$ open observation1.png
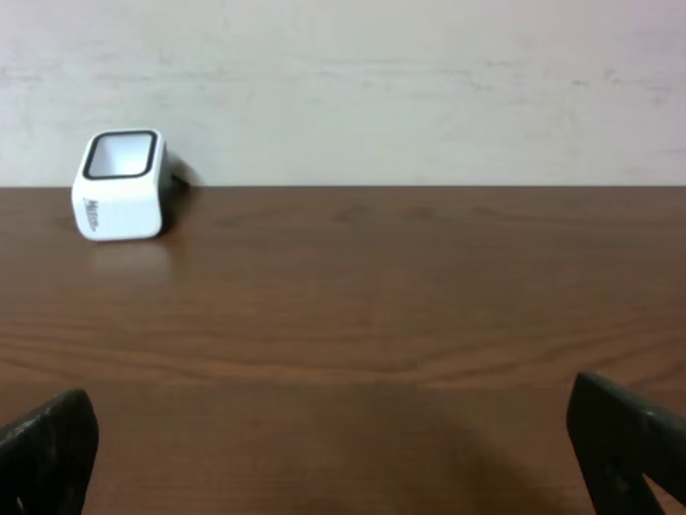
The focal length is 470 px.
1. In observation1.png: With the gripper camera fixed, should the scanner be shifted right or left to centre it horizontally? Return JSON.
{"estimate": "right"}
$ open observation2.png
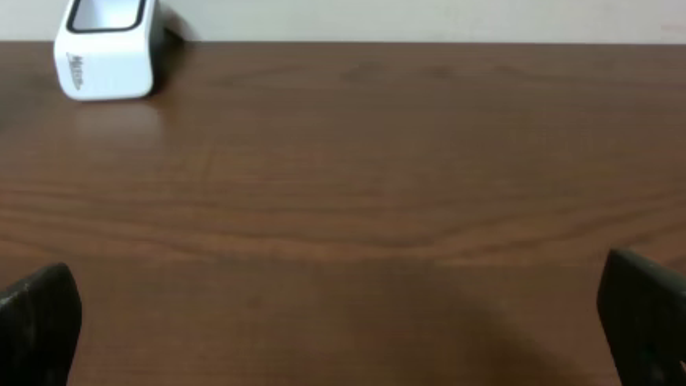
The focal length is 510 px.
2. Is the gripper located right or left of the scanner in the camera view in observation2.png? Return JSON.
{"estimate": "right"}
